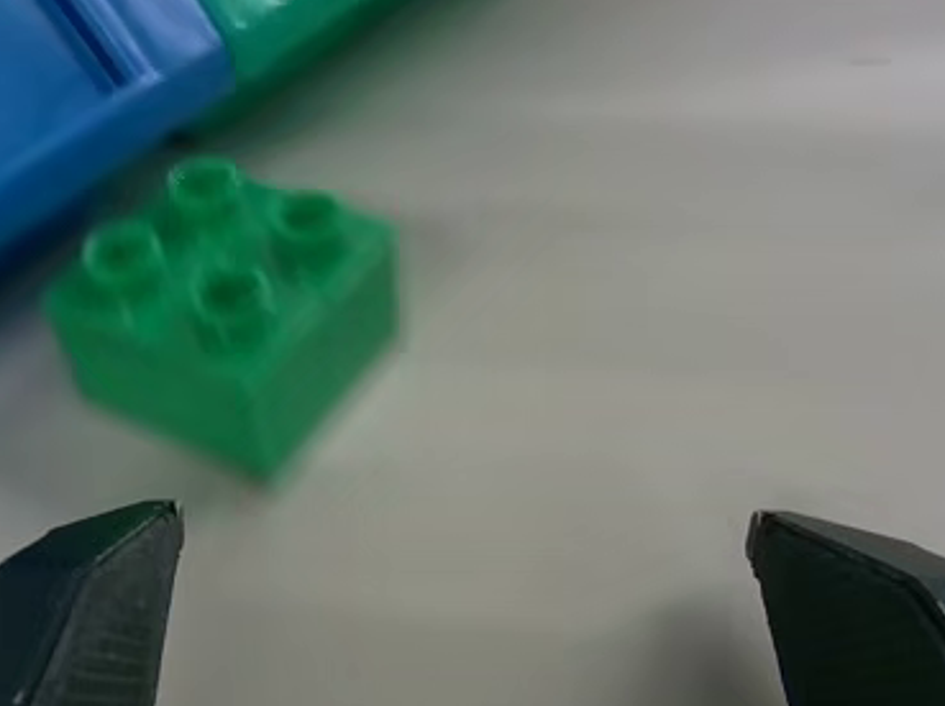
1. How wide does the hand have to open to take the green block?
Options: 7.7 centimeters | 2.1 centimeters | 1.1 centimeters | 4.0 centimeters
4.0 centimeters
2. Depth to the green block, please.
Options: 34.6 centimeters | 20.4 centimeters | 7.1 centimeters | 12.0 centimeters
12.0 centimeters
